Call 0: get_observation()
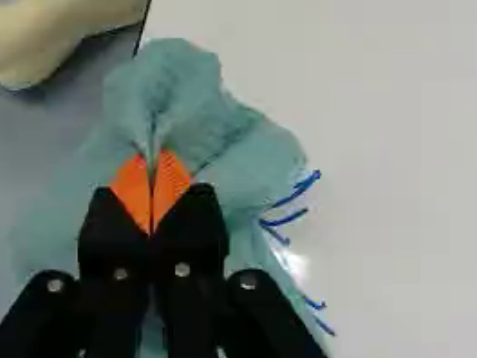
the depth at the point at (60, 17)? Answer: ~891 millimetres.
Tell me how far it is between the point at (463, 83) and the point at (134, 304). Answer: ~265 millimetres.
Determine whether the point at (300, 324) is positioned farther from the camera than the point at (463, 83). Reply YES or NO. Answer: NO.
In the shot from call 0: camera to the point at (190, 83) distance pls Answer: ~197 millimetres.
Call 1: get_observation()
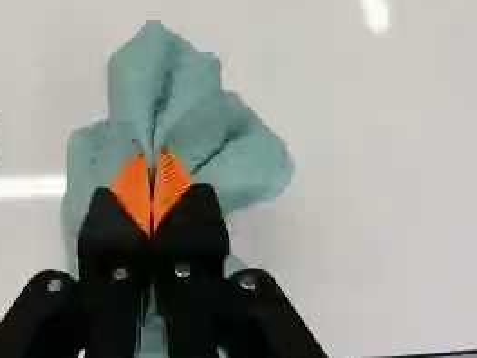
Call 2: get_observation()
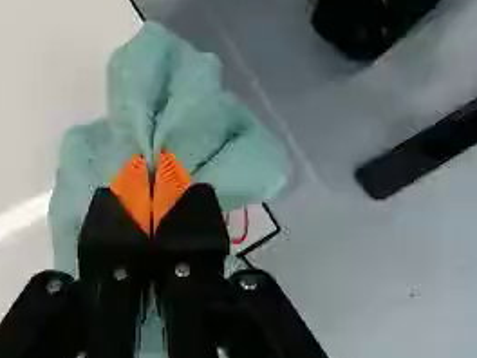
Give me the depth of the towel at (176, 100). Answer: ~203 millimetres.
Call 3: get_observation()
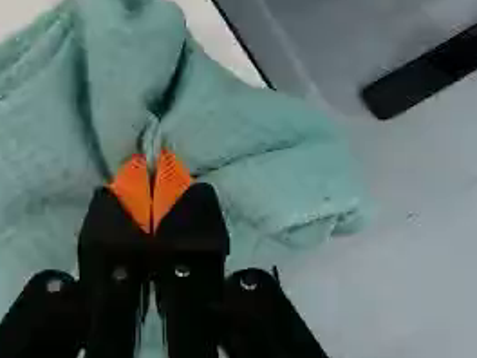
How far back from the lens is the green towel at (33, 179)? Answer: ~174 millimetres.
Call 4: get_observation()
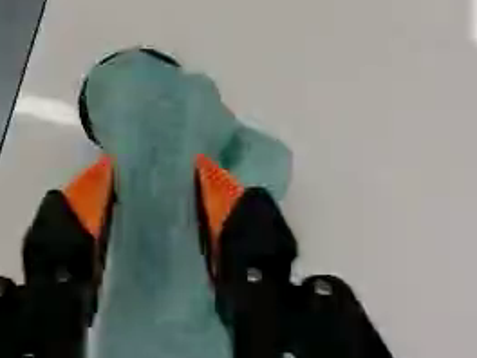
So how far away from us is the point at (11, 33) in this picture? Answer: ~1077 millimetres.
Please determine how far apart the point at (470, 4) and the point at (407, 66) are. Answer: ~75 millimetres.
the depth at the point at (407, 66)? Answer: ~334 millimetres.
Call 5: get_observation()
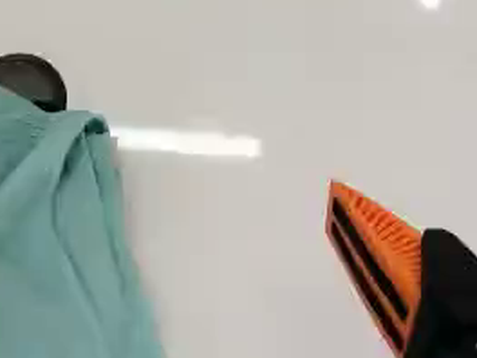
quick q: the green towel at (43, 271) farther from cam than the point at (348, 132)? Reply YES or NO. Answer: NO.
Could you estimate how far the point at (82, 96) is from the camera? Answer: ~299 millimetres.
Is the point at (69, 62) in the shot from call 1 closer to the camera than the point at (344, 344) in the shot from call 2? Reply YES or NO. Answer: YES.
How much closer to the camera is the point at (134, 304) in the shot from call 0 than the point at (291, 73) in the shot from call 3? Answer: 891 millimetres.
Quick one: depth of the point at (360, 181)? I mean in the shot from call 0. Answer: ~274 millimetres.
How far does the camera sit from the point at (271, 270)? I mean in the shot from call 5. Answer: ~295 millimetres.
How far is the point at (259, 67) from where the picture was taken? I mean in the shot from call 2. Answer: ~1160 millimetres.
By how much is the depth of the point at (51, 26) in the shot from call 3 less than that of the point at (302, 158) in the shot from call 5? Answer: 126 millimetres.
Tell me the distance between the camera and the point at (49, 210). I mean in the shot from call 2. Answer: ~268 millimetres.
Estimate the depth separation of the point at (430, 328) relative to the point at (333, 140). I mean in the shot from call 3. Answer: ~856 millimetres.
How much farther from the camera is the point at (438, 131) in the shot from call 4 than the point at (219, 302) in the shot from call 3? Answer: 198 millimetres.
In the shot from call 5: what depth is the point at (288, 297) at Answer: ~293 millimetres.
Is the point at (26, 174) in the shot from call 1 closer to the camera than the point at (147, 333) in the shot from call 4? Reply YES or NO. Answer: NO.
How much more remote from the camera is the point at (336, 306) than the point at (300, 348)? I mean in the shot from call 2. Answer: ~962 millimetres.
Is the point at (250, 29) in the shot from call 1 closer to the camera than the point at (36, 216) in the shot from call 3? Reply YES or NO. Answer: NO.
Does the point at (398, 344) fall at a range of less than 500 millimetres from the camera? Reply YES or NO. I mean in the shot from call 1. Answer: YES.
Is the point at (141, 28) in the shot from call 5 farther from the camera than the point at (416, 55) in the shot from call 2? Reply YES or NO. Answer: NO.
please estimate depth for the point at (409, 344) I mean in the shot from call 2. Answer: ~1087 millimetres.
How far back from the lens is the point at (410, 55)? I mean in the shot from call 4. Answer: ~336 millimetres.
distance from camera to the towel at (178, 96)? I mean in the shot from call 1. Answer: ~198 millimetres.
